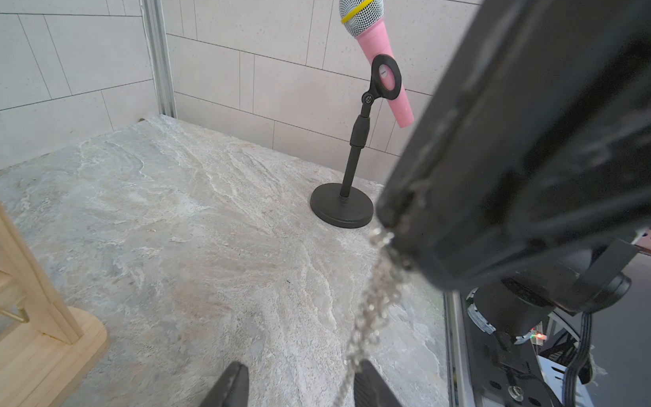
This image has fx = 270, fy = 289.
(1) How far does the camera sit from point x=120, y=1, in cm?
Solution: 52.9 centimeters
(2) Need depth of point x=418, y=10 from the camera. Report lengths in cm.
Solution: 47.5 centimeters
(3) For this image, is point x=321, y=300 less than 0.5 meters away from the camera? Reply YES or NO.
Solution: YES
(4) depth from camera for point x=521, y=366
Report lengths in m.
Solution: 0.287 meters
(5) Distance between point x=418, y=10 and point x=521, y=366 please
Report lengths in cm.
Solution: 50.0 centimeters
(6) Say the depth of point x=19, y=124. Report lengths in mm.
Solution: 415 millimeters
